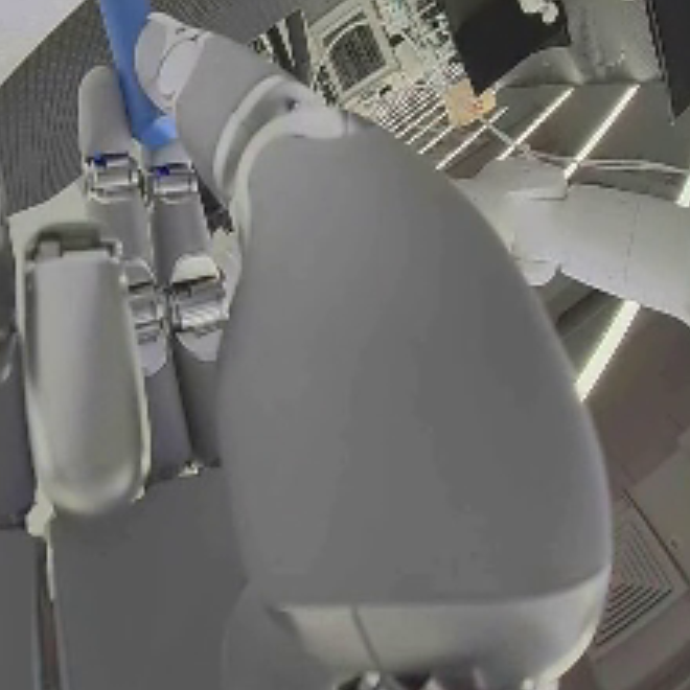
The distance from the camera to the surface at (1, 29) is 135 mm.
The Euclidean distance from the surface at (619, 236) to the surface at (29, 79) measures 516 mm.
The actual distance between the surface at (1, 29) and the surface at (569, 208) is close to 486 mm.
